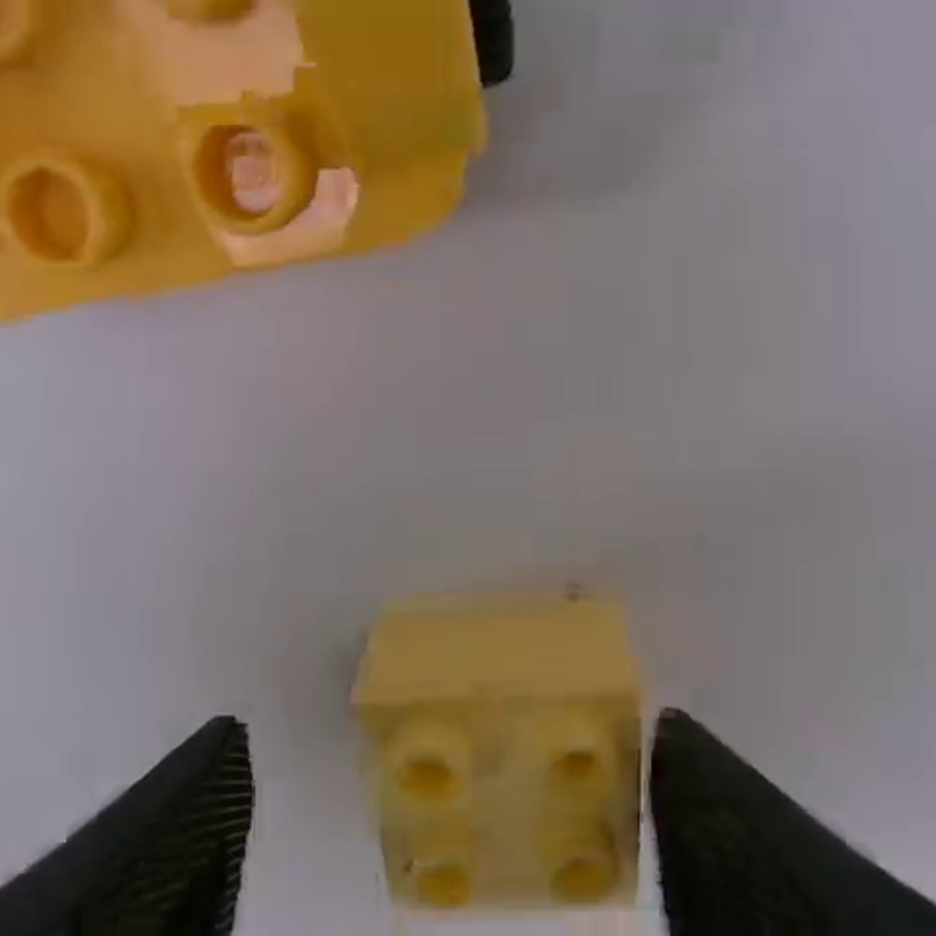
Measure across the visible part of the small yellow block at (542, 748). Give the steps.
Real size ≈ 3.0 cm
Edges: (367, 748), (642, 748)
Apparent size = 642 - 367 = 275 px
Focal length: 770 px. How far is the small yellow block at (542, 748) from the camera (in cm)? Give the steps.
Distance = focal length × real size / apparent size = 770 × 3.0 / 275 = 8.4 cm
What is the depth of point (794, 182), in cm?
7.9
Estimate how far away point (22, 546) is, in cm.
10.1
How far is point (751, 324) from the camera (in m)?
0.085
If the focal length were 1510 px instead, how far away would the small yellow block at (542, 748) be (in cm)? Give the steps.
Distance = focal length × real size / apparent size = 1510 × 3.0 / 275 = 16.5 cm
